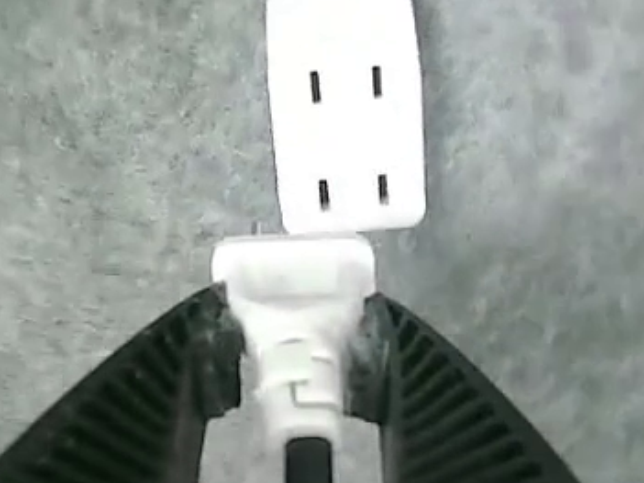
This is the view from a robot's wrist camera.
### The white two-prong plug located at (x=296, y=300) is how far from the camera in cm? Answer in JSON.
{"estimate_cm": 12.6}

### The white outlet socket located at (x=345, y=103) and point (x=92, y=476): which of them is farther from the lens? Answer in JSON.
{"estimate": "white outlet socket located at (x=345, y=103)"}

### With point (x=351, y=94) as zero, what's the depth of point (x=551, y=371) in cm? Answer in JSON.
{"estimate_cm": 5.0}

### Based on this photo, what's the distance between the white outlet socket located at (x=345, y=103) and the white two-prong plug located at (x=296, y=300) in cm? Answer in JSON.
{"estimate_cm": 4.9}

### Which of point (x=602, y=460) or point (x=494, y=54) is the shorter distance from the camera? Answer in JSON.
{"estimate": "point (x=494, y=54)"}

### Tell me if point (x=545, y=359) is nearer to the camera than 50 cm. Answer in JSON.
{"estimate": true}

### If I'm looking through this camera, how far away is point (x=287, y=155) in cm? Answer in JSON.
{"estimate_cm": 16.3}

